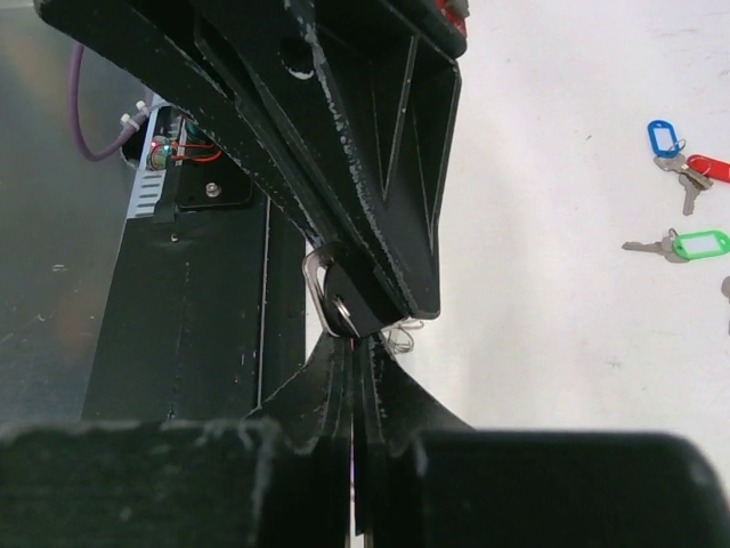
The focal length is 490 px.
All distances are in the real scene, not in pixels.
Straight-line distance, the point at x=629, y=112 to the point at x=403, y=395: 51.3 cm.
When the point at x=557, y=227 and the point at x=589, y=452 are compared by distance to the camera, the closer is the point at x=589, y=452.
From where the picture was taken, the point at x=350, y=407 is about 8.7 cm away.
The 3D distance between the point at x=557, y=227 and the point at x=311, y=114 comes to 35.9 cm.
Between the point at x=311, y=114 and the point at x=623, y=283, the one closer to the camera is the point at x=311, y=114.
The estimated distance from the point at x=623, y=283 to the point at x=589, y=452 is 41.4 cm.
